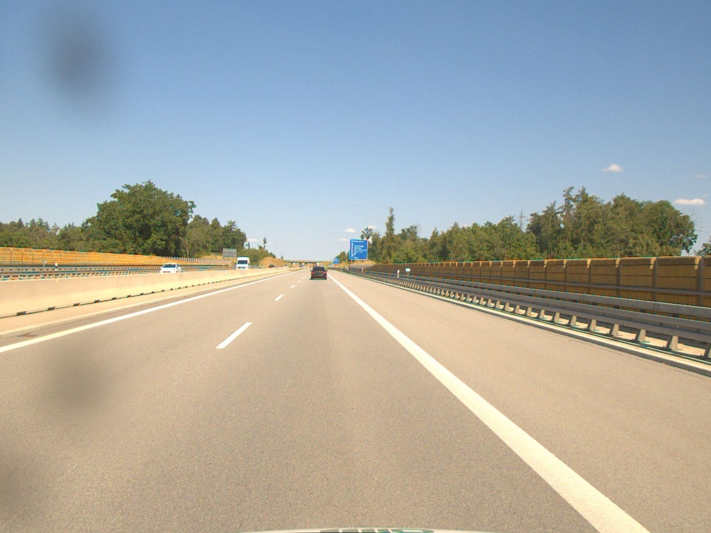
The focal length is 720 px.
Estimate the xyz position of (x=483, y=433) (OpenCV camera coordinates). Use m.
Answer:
(1.19, 1.48, 6.73)

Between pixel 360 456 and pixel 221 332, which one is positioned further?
pixel 221 332

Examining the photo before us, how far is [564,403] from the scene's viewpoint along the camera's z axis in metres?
8.22

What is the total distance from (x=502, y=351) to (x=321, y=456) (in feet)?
25.9

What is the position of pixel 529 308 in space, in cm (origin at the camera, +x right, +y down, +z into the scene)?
(605, 140, 2505)

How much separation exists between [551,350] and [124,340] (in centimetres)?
824

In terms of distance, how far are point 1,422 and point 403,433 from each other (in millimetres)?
3843

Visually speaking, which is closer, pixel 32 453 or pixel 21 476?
pixel 21 476

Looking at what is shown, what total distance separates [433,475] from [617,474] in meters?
1.38

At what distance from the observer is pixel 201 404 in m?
7.87

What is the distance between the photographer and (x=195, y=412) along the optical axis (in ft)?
24.3

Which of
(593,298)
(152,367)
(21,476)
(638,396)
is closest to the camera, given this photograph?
(21,476)

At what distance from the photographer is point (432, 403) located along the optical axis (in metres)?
8.12

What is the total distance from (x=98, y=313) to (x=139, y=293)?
898 centimetres

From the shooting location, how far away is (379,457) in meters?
5.80

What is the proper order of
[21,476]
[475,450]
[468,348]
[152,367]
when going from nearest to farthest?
[21,476] → [475,450] → [152,367] → [468,348]

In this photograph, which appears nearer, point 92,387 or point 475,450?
point 475,450

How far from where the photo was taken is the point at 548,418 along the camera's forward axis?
291 inches

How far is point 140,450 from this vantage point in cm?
587

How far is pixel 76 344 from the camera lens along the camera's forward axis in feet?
43.3

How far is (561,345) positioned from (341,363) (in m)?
5.40

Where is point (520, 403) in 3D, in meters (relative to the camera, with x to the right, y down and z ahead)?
(1.87, 1.49, 8.21)

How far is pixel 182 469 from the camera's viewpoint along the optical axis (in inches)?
212
